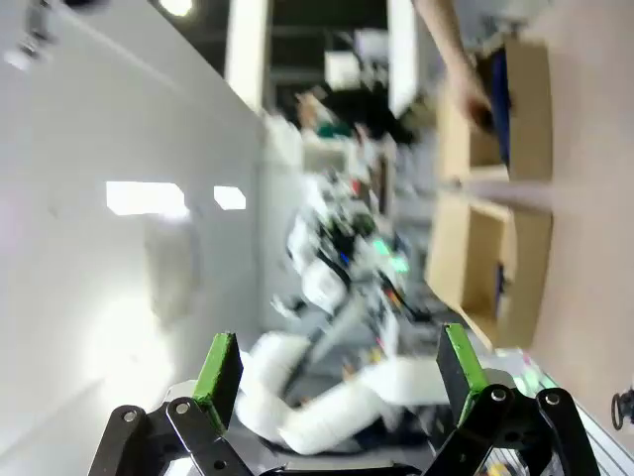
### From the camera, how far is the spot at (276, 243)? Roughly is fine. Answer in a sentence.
The camera is separated from the spot at (276, 243) by 20 feet.

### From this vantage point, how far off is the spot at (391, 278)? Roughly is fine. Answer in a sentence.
Measured from the camera, the spot at (391, 278) is 8 feet away.

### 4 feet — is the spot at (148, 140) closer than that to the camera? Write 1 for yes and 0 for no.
0

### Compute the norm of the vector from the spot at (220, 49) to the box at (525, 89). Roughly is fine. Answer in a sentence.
In the real scene, the spot at (220, 49) and the box at (525, 89) are separated by 20 feet, point to point.

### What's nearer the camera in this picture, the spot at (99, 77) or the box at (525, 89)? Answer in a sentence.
In this photo, of the spot at (99, 77) and the box at (525, 89), the one closer to the camera is the box at (525, 89).

